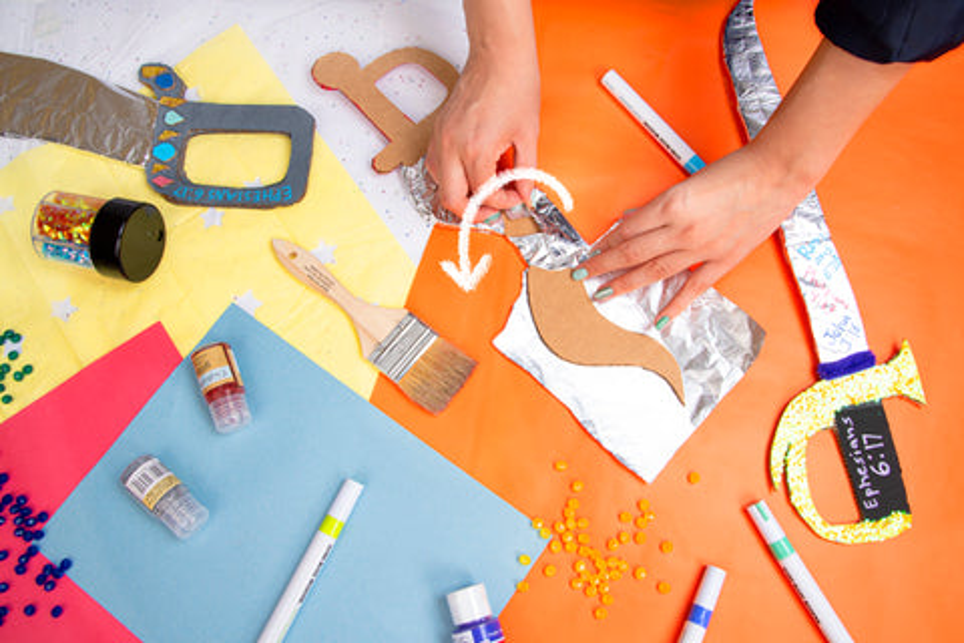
What's the range from the camera to the crumpled foil at pixel 621,390 (centimeters)? A rough figure will do.
around 53 cm
What's the range from the camera to the white marker at pixel 651,121 (centimeters)? A rough figure will do.
around 59 cm
What's the range from the camera to the paintbrush at pixel 388,336 (centimeters)? A rough figure will do.
around 54 cm
What's the range from the camera to the jar with colorful sequins at pixel 99,234 (centimeters)? A rough figure will do.
around 52 cm
What's the range from the camera to the black jar lid at pixel 127,240 (centimeters)? A rough figure will do.
around 52 cm
